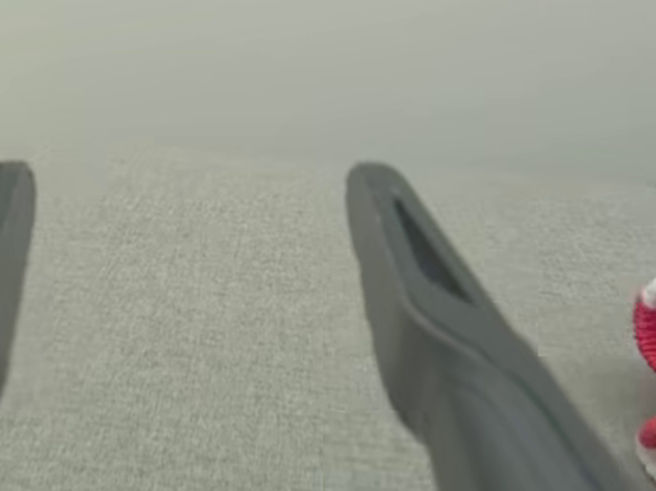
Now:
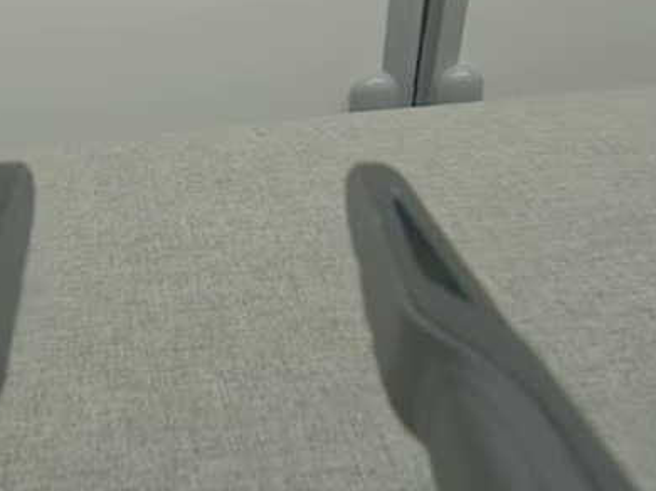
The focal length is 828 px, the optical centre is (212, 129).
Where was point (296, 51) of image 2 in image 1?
[619, 131]
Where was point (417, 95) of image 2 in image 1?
out of view
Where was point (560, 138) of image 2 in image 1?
out of view
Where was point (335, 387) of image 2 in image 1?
out of view
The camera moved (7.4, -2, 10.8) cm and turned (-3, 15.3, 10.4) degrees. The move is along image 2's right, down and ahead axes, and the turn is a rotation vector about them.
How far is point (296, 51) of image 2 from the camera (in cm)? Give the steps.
Match in image 1: (619, 131)
Lens distortion: small
Without the rotation = (619, 131) rotated by (3, -15.3, -10.4) degrees = (364, 41)
Disparity in x = 364 - 296 = 68 px
Pixels from centre = 364 - 212 = 152 px
Depth = (focal length · move right - pixels from centre · move ahead) / disparity = (828 · 7.4 - 152 · 10.8) / 68 = (6127.2 - 1641.6) / 68 = 4485.6 / 68 = 66.0 cm
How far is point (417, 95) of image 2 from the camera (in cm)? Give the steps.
Match in image 1: out of view, so can't triangulate
Depth ≈ 70.3 cm
